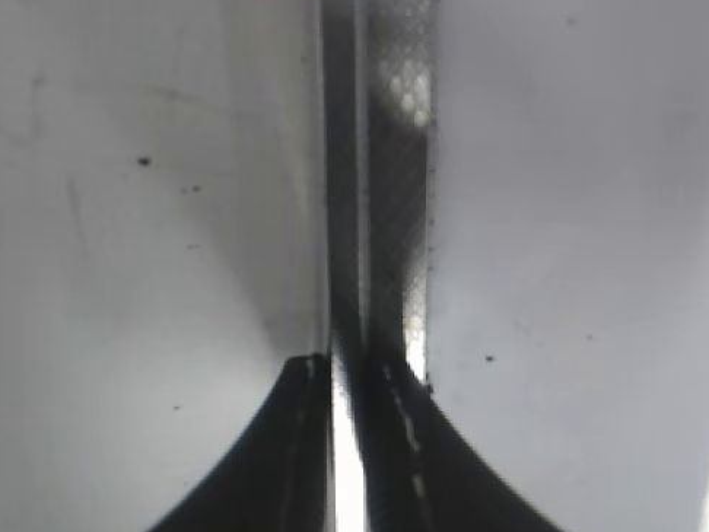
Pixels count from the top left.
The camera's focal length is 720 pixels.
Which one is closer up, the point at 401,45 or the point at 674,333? The point at 401,45.
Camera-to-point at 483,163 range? 11.5 centimetres.
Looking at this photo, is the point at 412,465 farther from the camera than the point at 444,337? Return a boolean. False
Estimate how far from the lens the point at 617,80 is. 11.1 centimetres.
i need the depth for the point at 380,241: 11.9 centimetres.
